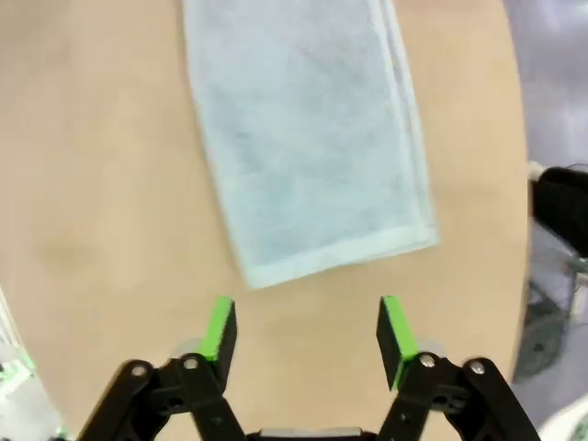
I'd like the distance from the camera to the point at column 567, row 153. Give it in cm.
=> 117.0 cm
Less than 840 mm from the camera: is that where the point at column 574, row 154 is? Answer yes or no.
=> no
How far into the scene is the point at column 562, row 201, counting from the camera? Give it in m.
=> 0.709 m
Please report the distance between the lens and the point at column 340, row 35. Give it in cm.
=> 23.9 cm
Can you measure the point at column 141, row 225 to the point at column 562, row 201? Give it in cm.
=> 98.1 cm
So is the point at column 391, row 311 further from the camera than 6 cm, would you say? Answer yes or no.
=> yes
